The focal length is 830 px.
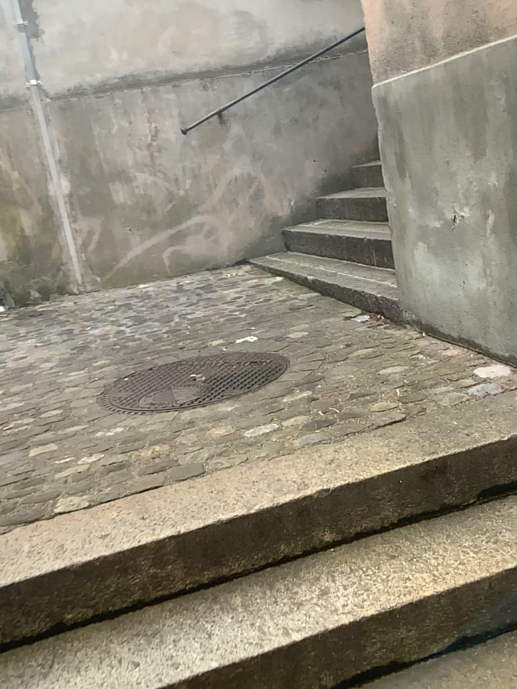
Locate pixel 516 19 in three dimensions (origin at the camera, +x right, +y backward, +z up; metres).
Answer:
(0.71, -2.25, 0.90)

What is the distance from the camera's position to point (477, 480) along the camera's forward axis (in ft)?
7.05

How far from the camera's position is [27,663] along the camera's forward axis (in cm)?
180

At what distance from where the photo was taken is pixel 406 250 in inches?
129

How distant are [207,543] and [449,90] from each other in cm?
165

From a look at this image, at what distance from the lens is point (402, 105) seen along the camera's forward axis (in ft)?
9.79

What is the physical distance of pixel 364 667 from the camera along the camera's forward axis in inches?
70.6

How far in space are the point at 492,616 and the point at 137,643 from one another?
0.78 meters

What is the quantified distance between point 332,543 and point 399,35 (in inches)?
70.8

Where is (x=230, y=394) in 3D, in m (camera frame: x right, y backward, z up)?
(-0.09, -2.91, -0.17)

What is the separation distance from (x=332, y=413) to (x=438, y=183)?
0.94 meters

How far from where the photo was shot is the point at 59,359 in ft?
12.9

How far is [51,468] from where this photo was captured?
2496mm

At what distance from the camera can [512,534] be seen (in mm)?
1974

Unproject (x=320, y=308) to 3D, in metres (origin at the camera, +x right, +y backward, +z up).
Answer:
(0.30, -4.00, 0.17)

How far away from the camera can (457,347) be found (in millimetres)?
3009

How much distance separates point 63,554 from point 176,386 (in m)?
1.23

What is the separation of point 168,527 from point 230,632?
31 cm
